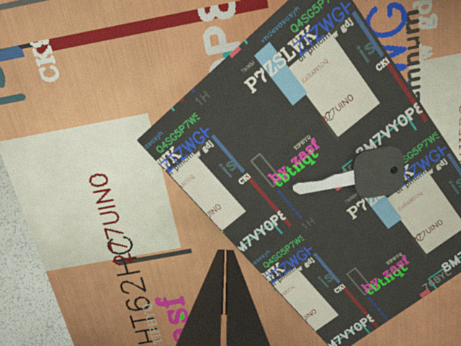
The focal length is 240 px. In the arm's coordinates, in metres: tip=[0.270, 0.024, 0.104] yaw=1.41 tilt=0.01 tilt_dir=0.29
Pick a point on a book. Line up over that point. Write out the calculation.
Book: at (314, 131)
Where the gripper would land: (225, 235)
Gap right in the image ≈ 0.044 m
Gap up in the image ≈ 0.067 m
Image right, in the arm's axes = (cos(yaw), sin(yaw)) = (cos(1.41), sin(1.41)) = (0.160, 0.987)
Image up, in the arm's axes = (-sin(yaw), cos(yaw)) = (-0.987, 0.160)
Move = gap right · image right + gap up · image up = 0.044 · (0.160, 0.987) + 0.067 · (-0.987, 0.160) = (-0.059, 0.054) m
Target = tip + move = (0.270, 0.024) + (-0.059, 0.054) = (0.211, 0.078) m
Length of the move = √((-0.059)² + 0.054²) = 0.080 m
Already lined up (within 0.02 m)? 0.080 ≥ 0.02, so no
